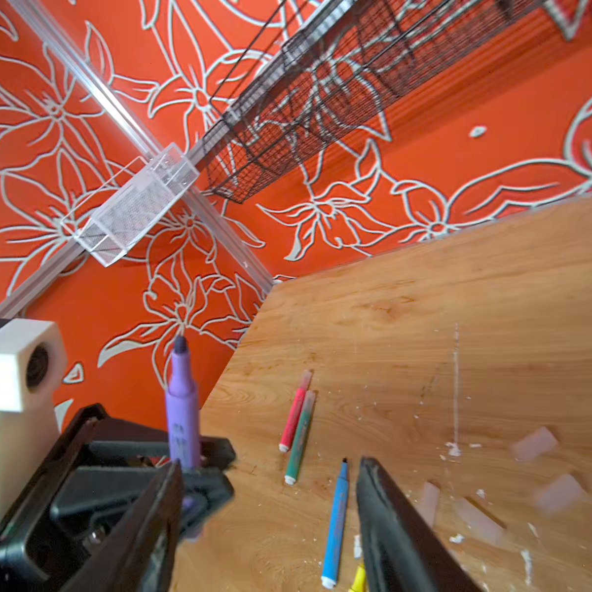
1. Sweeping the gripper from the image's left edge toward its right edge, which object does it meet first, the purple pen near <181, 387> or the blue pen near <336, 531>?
the purple pen
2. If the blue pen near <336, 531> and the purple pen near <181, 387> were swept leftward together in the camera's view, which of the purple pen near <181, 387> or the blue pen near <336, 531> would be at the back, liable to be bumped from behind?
the blue pen
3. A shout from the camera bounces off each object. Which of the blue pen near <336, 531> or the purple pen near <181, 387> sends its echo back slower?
the blue pen
